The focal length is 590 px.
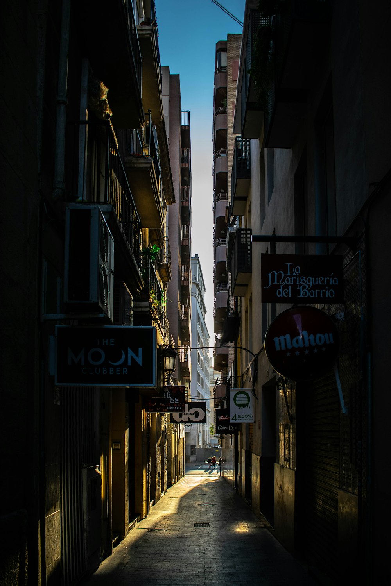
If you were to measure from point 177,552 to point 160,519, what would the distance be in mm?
5975

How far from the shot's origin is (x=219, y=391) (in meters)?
39.1

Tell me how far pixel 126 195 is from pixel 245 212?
12.2m

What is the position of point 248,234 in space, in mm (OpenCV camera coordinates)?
(1785, -1956, 20047)

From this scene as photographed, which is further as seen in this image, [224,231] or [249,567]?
[224,231]

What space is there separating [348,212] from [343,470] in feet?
9.77

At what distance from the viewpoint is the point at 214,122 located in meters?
38.7

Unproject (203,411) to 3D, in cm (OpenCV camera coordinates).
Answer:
(36, 528, 2645)

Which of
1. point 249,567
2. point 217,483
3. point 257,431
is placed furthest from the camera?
point 217,483

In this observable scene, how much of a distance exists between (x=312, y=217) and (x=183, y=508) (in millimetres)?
14283

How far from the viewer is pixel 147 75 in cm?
1581

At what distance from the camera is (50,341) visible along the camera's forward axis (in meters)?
6.43

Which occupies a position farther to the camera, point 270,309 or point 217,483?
point 217,483

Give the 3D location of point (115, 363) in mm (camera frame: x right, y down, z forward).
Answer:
(-875, 768, 6512)

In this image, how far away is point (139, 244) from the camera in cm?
1413

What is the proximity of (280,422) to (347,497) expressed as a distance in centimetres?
581

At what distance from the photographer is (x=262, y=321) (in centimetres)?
1681

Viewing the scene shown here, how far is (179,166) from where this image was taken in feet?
147

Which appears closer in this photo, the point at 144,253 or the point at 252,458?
the point at 144,253

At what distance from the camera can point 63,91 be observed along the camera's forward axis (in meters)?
6.88

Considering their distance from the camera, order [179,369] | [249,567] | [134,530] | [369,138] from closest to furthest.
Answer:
[369,138], [249,567], [134,530], [179,369]

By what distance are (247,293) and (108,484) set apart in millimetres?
11810

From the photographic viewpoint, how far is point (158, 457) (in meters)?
24.5
